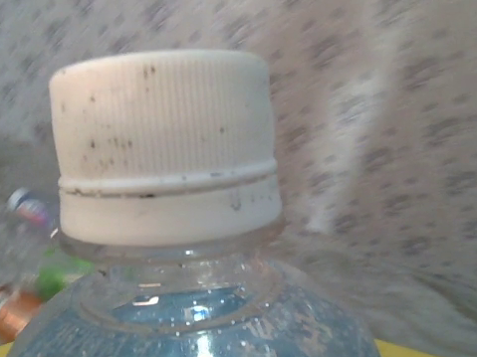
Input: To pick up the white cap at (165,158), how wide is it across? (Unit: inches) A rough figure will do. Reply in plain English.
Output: roughly 2 inches
